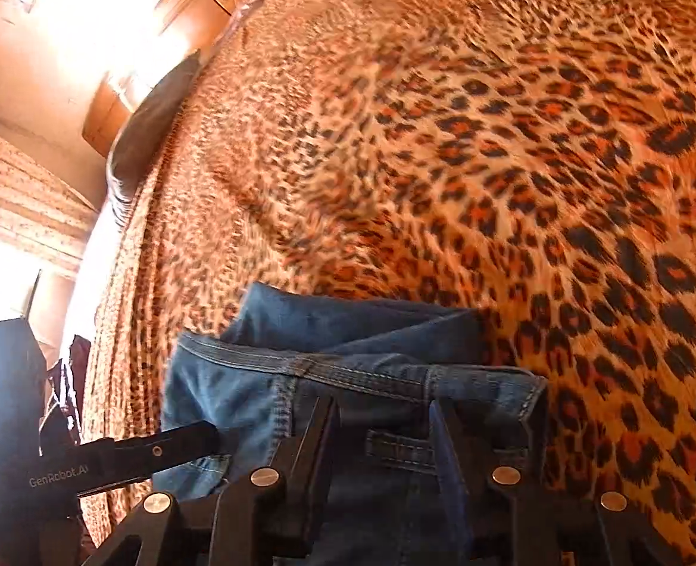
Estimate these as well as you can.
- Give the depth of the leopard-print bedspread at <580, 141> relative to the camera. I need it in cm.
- ~18.6 cm
